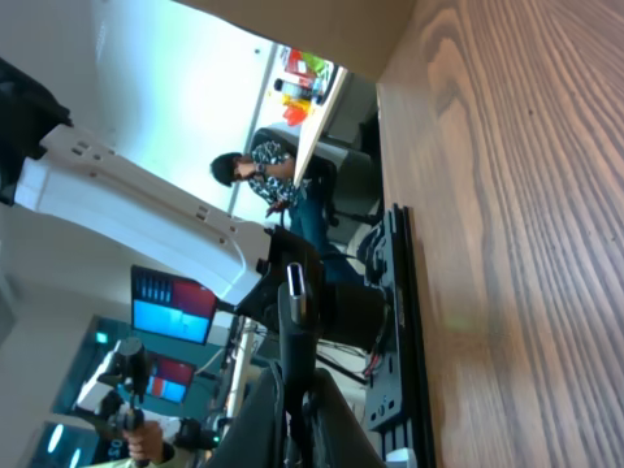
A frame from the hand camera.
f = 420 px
<question>At what distance from the camera does point (238, 64) appear? (in cm) A rough figure will do.</question>
<answer>237 centimeters</answer>
<question>At what distance from the camera does point (52, 159) appear? (in cm) A rough figure will do.</question>
<answer>29 centimeters</answer>
<question>At what distance from the camera does point (302, 194) appear? (in cm) A rough figure will do.</question>
<answer>247 centimeters</answer>
<question>At what distance from the camera does point (82, 83) appear? (in cm) A rough figure will do.</question>
<answer>242 centimeters</answer>
<question>At what distance from the camera does point (293, 150) appear? (in cm) A rough figure will do.</question>
<answer>258 centimeters</answer>
<question>At what distance from the camera does point (148, 248) appear? (in cm) A rough figure will do.</question>
<answer>33 centimeters</answer>
<question>What's the range from the camera to point (343, 142)? (in cm) A rough figure will do.</question>
<answer>256 centimeters</answer>
